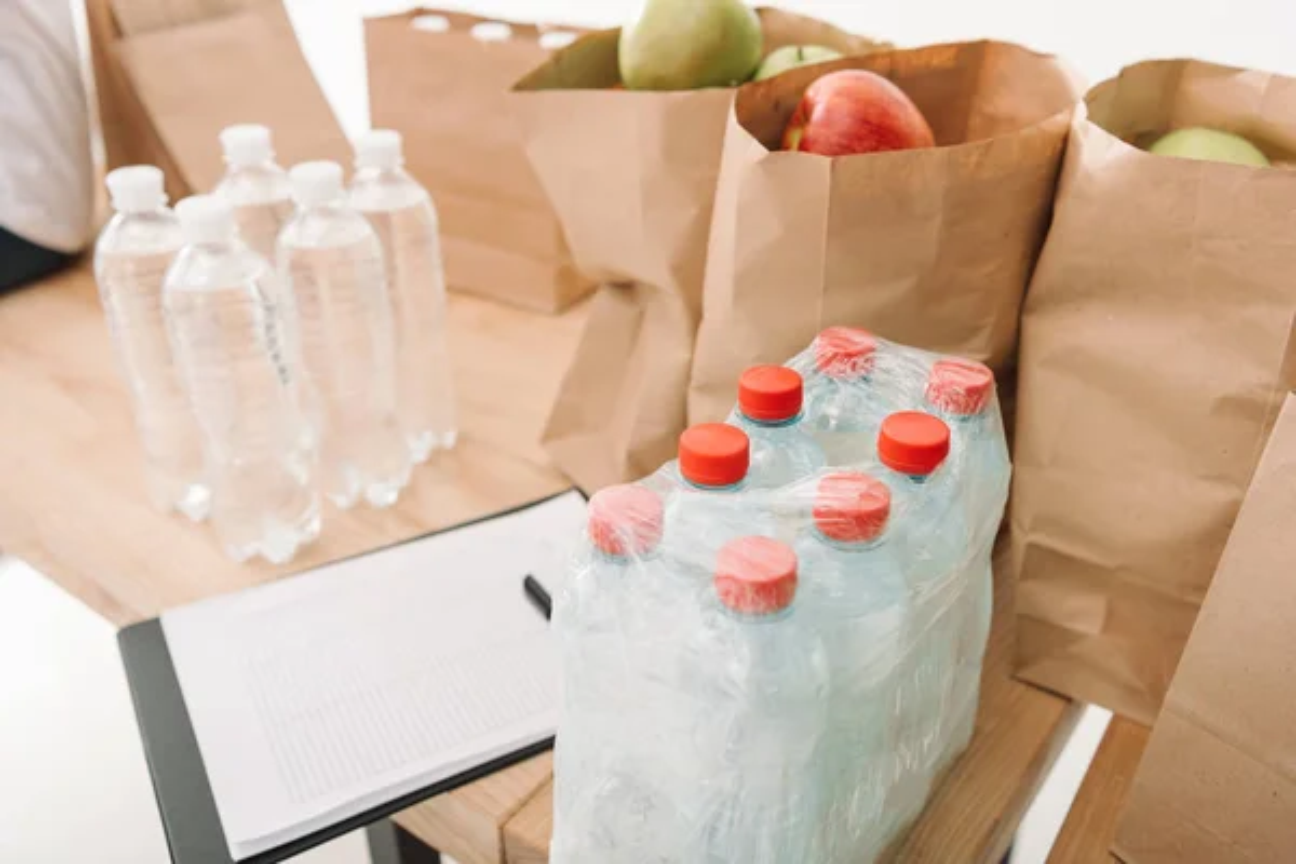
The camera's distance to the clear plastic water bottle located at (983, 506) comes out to 860 millimeters.
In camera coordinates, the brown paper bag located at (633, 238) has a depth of 1026 millimeters.
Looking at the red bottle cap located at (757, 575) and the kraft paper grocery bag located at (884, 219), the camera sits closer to the red bottle cap.
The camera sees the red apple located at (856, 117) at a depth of 951 millimeters.
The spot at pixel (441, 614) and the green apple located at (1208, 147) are 516 millimeters apart.
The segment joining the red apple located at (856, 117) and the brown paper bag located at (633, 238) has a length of 159 millimeters.
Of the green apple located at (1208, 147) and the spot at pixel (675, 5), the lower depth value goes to the green apple located at (1208, 147).
